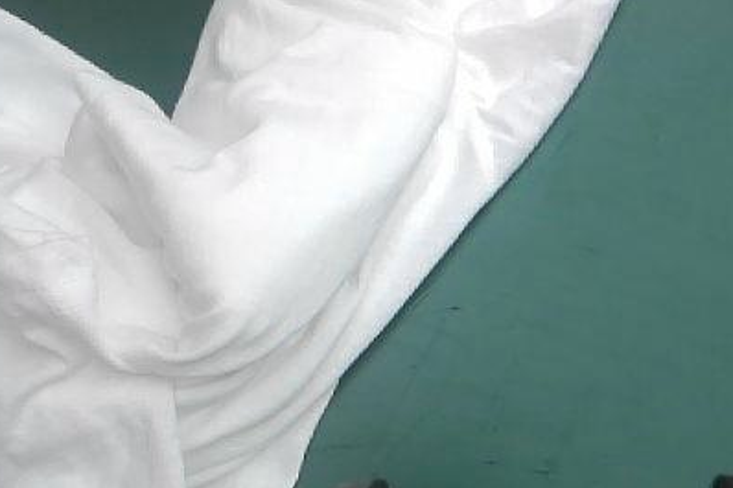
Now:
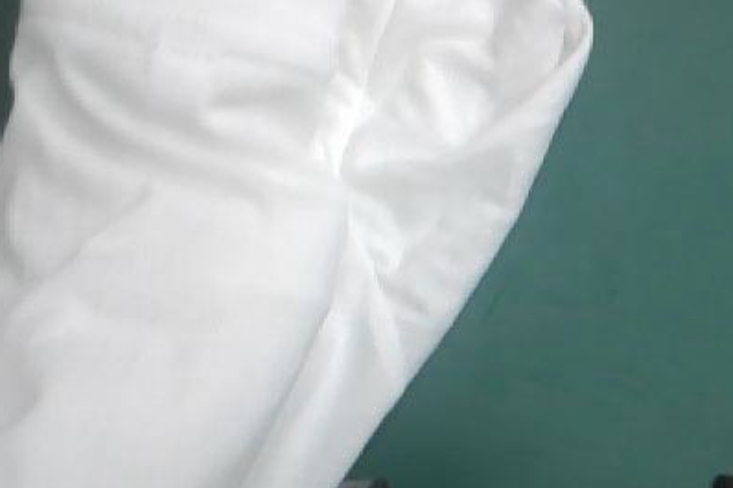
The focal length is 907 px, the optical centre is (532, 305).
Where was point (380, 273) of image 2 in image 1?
[479, 107]
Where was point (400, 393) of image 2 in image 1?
[490, 190]
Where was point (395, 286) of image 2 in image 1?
[490, 116]
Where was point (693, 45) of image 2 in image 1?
out of view
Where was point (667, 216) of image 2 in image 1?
[696, 84]
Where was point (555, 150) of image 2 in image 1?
[611, 30]
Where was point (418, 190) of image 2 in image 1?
[510, 47]
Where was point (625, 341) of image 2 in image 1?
[660, 172]
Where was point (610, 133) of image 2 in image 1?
[654, 22]
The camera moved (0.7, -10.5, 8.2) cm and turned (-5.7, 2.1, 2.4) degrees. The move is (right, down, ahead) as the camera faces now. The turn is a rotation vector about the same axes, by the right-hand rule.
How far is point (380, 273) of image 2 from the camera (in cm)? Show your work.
In image 1: (479, 107)
Lens distortion: small
With the camera's turn undone = (479, 107) rotated by (5.7, -2.1, -2.4) degrees = (433, 13)
Disparity in y = 13 - 273 = -260 px
Pixels from centre = 13 - 305 = -292 px
Depth = (focal length · move down - pixels from centre · move ahead) / disparity = (907 · (-10.5) - (-292) · 8.2) / (-260) = (-9523.5 - (-2394.4)) / (-260) = -7129.1 / (-260) = 27.4 cm
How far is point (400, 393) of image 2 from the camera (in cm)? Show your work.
In image 1: (490, 190)
Lens distortion: small
With the camera's turn undone = (490, 190) rotated by (5.7, -2.1, -2.4) degrees = (449, 99)
Disparity in y = 99 - 393 = -294 px
Pixels from centre = 99 - 305 = -206 px
Depth = (focal length · move down - pixels from centre · move ahead) / disparity = (907 · (-10.5) - (-206) · 8.2) / (-294) = (-9523.5 - (-1689.2)) / (-294) = -7834.3 / (-294) = 26.6 cm
